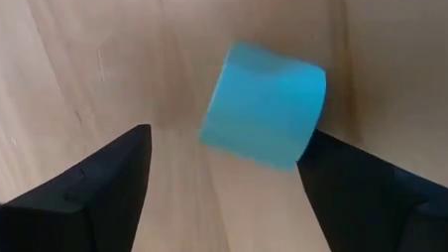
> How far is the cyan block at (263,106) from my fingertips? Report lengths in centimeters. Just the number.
2.9
